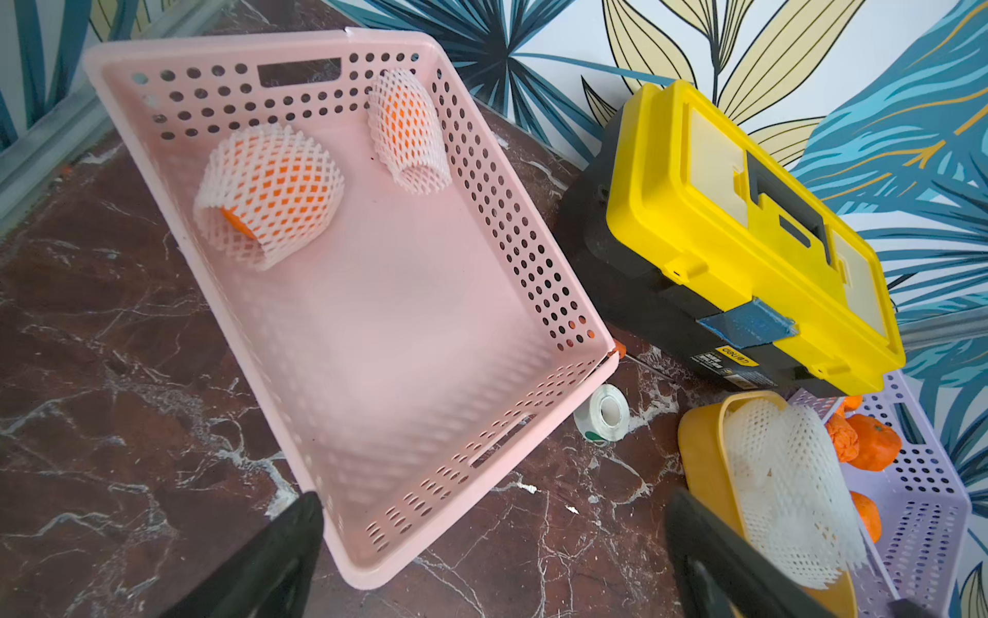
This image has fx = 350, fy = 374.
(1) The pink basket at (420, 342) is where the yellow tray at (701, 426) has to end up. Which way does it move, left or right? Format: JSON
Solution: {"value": "left"}
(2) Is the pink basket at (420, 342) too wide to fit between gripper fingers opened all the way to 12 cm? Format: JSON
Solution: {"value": true}
